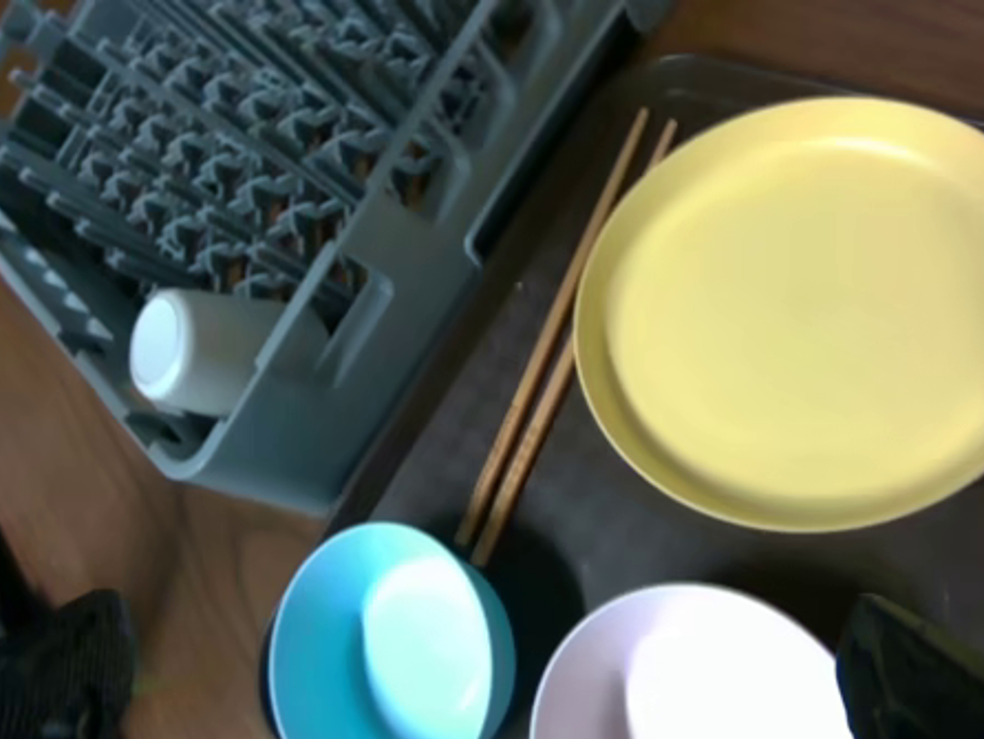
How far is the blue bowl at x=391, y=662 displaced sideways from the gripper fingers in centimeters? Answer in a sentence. The horizontal offset in the image from the tool tip to the blue bowl is 4.4 cm left.
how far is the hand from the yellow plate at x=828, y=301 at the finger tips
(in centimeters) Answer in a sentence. The yellow plate lies roughly 26.3 cm from the fingertips.
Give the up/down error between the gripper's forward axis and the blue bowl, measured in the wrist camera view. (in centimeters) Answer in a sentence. In the eye-in-hand camera, the up/down gap between the gripper's aim and the blue bowl is 19.9 cm down.
